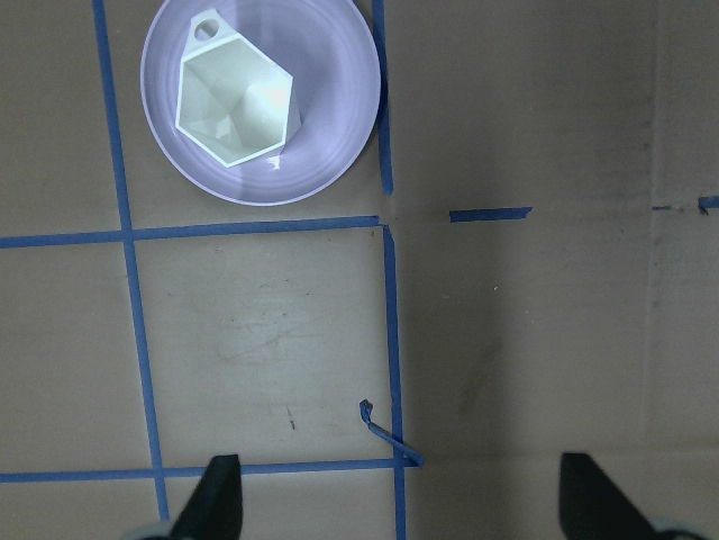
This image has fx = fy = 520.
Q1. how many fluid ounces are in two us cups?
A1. there are 16 us fluid ounces in two us cups.

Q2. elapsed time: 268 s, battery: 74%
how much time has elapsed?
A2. the elapsed time is 268 s.

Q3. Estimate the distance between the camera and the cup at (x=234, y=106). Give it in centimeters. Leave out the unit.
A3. 45.0

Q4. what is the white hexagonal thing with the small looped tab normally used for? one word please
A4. holding

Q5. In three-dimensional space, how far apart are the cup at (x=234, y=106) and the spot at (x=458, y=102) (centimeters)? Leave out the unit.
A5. 19.5

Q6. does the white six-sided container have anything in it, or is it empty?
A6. it looks empty

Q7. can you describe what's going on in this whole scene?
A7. a flat brownish surface is marked with strips of blue tape, some of them forming a grid. near the top there's a round purple dish with a white six-sided cup in it. two dark gripper fingers poke in at the bottom edge.

